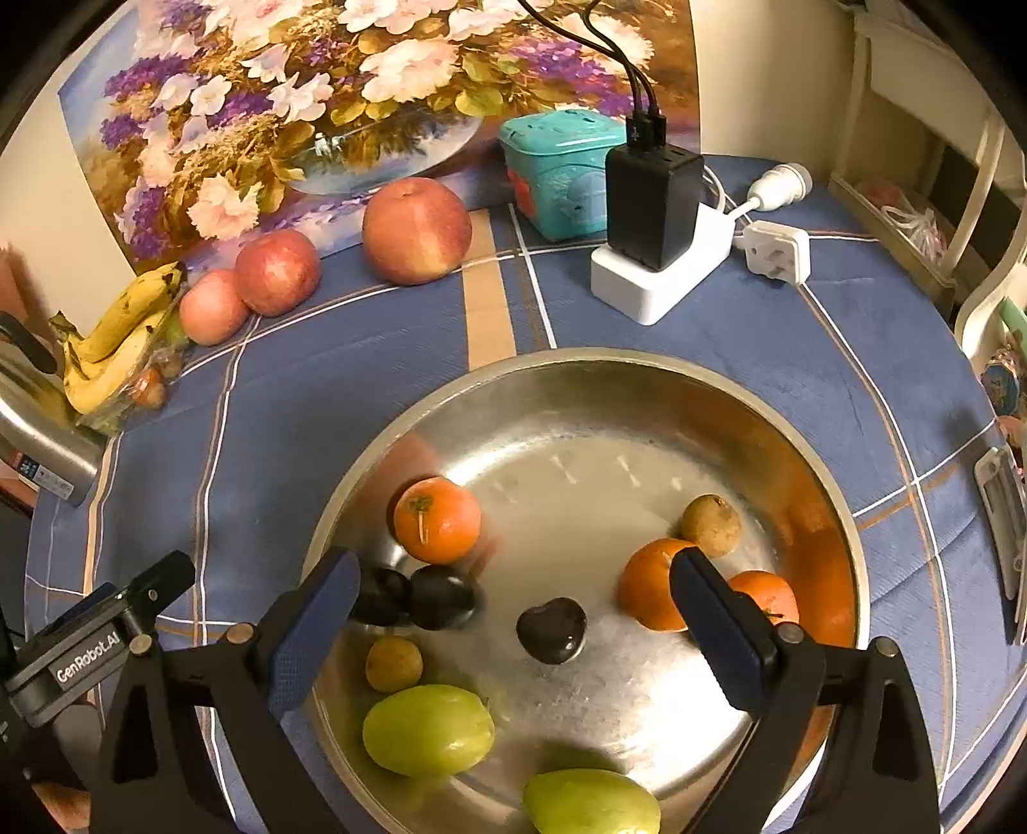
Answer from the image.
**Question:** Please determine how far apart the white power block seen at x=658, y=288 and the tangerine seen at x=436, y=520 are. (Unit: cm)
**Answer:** About 16.3 cm.

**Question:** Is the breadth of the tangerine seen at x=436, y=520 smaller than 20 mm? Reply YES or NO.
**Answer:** NO.

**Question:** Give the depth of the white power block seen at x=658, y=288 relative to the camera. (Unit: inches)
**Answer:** About 7.6 in.

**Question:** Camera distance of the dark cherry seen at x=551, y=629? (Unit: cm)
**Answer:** About 13.0 cm.

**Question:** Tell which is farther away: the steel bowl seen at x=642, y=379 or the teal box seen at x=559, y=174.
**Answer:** The teal box.

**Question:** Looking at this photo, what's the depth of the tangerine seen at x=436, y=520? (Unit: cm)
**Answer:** About 14.7 cm.

